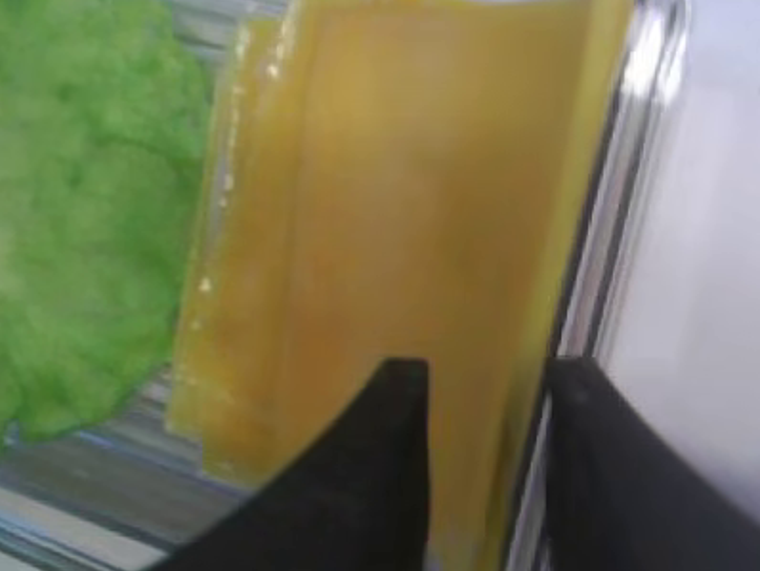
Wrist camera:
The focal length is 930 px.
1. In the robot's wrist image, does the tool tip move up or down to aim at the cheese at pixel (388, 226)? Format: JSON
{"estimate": "up"}
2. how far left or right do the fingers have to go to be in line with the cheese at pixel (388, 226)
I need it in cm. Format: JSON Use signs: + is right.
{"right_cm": -1.7}
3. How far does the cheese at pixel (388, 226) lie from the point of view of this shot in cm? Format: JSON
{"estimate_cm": 16.2}
